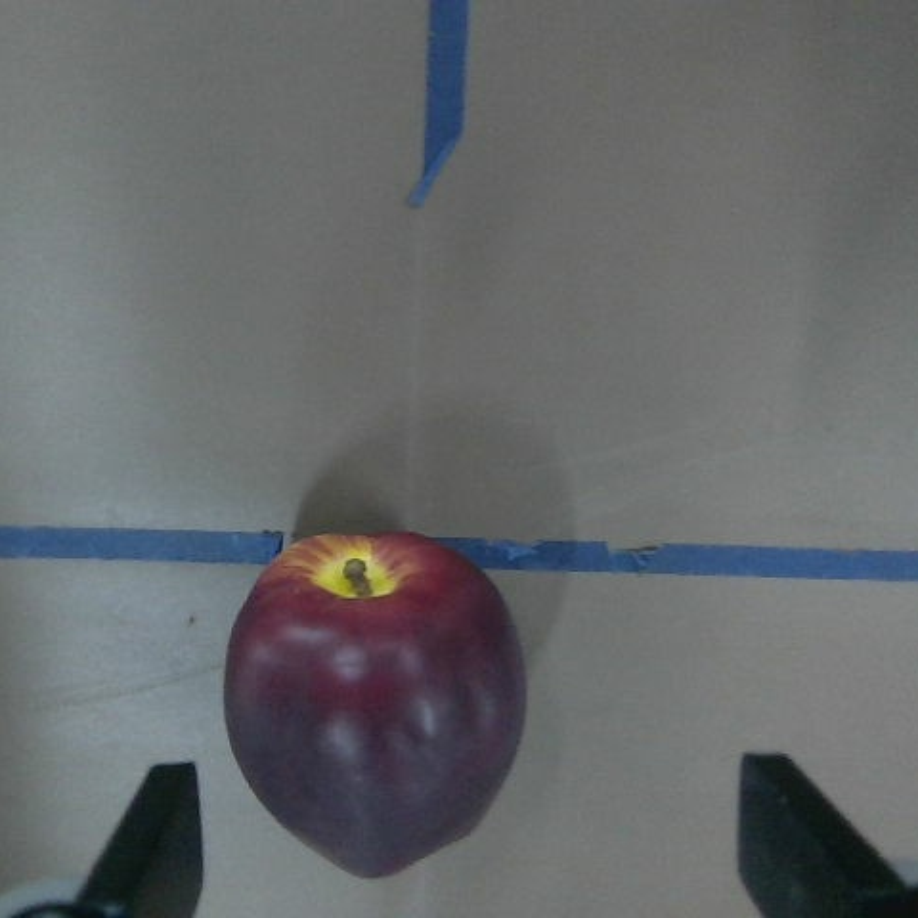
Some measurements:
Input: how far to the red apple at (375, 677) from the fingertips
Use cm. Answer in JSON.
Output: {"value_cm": 4.7}
